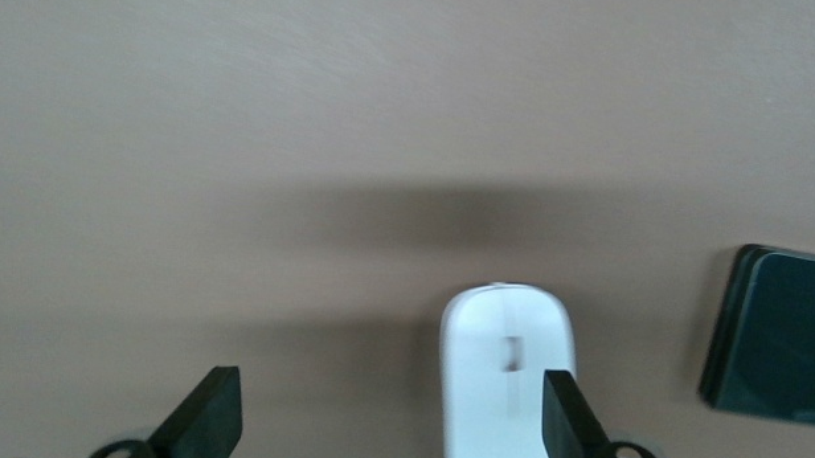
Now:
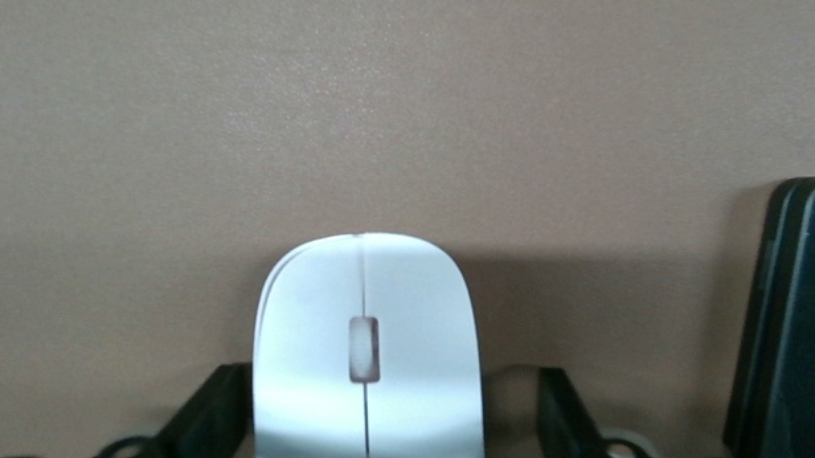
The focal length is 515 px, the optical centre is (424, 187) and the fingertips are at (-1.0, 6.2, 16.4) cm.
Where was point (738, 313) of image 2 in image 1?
[711, 322]
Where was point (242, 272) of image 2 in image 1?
[426, 300]
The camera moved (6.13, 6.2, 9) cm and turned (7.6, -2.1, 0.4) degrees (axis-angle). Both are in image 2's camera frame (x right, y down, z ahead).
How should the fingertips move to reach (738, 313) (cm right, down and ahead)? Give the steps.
Match in image 1: (711, 322)
Lens distortion: small
Corrected for the turn = (711, 322) rotated by (-7.6, 2.1, -0.4) degrees = (752, 400)
Disparity in y = 400 - 313 = 87 px
Pixels from centre = 400 - 187 = 213 px
Depth = (focal length · move down - pixels from centre · move ahead) / disparity = (515 · 6.2 - 213 · 9) / 87 = (3193 - 1917) / 87 = 1276 / 87 = 14.7 cm
Right of the camera = (x - centre x) · depth / focal length = (738 - 424) · 14.7 / 515 = 9.0 cm
Down from the camera = (y - centre y) · depth / focal length = (313 - 187) · 14.7 / 515 = 3.6 cm
Offset = (right, down, depth) - fingertips = (9.0, 3.6, 14.7) - (-1.0, 6.2, 16.4) = (10.0, -2.6, -1.7) cm
Between the fingers? no
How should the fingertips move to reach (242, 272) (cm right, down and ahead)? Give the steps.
Match in image 1: (426, 300)
Lens distortion: small
Corrected for the turn = (426, 300) rotated by (-7.6, 2.1, -0.4) degrees = (446, 374)
Disparity in x = 446 - 242 = 204 px
Pixels from centre = 446 - 424 = 22 px
Depth = (focal length · move right - pixels from centre · move ahead) / disparity = (515 · 6.13 - 22 · 9) / 204 = (3156.95 - 198) / 204 = 2958.95 / 204 = 14.5 cm
Right of the camera = (x - centre x) · depth / focal length = (242 - 424) · 14.5 / 515 = -5.1 cm
Down from the camera = (y - centre y) · depth / focal length = (272 - 187) · 14.5 / 515 = 2.4 cm
Offset = (right, down, depth) - fingertips = (-5.1, 2.4, 14.5) - (-1.0, 6.2, 16.4) = (-4.1, -3.8, -1.9) cm
Between the fingers? no
